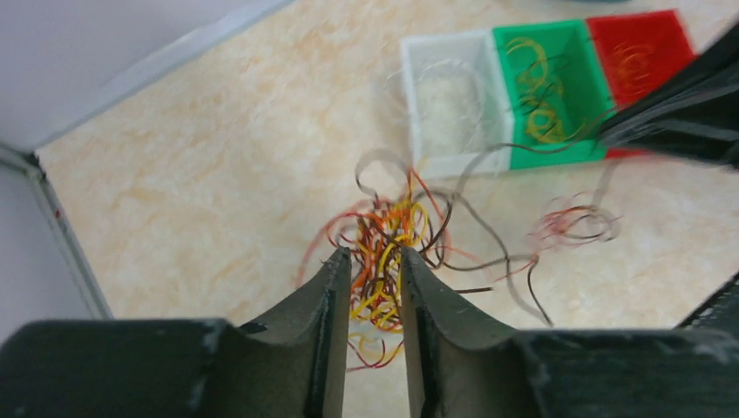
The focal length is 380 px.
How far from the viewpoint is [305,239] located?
0.487 m

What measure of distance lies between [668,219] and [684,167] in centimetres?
8.1

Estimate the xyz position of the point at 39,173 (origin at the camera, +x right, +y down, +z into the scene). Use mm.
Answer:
(-502, -53, 556)

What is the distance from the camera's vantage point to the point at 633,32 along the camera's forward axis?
0.496 meters

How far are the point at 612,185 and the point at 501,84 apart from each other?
202 millimetres

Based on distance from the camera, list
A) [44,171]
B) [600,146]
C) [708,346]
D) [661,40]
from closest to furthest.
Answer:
[708,346] → [600,146] → [661,40] → [44,171]

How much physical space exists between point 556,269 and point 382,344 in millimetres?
232

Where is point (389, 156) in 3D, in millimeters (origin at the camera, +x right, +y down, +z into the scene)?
(20, -73, 518)

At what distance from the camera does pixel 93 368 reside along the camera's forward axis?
3.1 centimetres

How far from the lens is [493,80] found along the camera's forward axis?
1.518 feet

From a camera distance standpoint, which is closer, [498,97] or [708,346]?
[708,346]

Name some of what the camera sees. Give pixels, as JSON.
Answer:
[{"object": "cables", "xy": [389, 228]}]

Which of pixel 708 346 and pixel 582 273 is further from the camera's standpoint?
pixel 582 273

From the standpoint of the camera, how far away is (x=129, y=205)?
20.20 inches

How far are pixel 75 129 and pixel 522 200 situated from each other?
65.4cm

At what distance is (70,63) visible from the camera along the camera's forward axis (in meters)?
0.518

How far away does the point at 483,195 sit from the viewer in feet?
1.624

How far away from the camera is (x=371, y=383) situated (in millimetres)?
430
